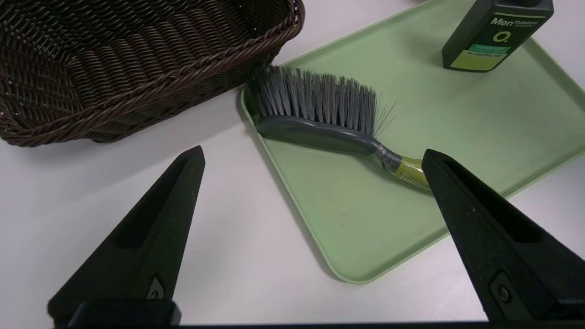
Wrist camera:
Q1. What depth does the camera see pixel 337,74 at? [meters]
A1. 0.376

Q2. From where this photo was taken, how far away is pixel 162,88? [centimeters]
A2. 26.0

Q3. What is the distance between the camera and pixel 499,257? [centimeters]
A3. 7.7

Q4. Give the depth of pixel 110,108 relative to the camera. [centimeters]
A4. 25.5

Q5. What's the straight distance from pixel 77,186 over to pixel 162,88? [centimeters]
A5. 17.3

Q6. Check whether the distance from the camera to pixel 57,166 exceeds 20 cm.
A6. yep

